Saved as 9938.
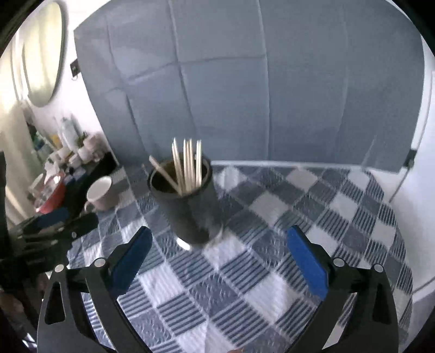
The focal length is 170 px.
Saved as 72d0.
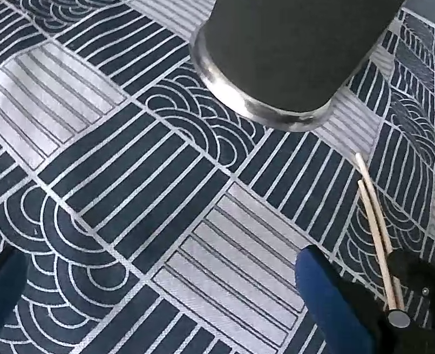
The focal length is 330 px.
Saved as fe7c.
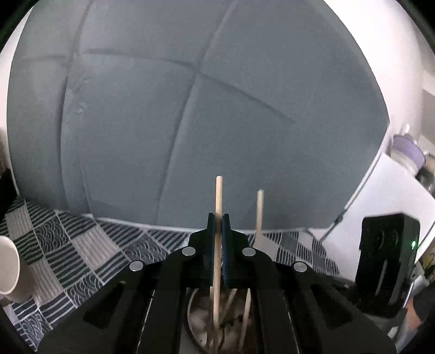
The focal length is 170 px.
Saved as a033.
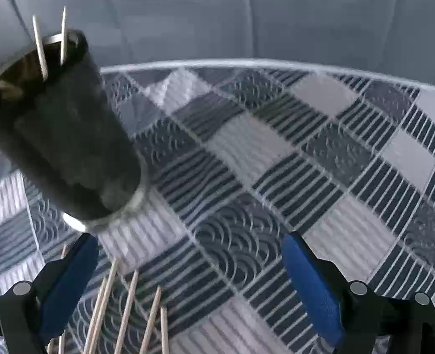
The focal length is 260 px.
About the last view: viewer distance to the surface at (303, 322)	18 cm
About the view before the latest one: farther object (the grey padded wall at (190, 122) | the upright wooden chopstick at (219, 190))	the grey padded wall
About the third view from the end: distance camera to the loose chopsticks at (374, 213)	21 cm
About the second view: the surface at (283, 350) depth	15 cm
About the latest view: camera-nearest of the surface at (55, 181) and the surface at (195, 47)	the surface at (55, 181)
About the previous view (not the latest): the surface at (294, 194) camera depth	41 cm
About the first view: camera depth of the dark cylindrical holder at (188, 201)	23 cm
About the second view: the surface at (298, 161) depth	21 cm
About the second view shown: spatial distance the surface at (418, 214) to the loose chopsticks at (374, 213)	6 cm
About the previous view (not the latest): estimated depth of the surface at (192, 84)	20 cm
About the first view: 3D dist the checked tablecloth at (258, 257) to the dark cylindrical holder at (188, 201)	18 cm
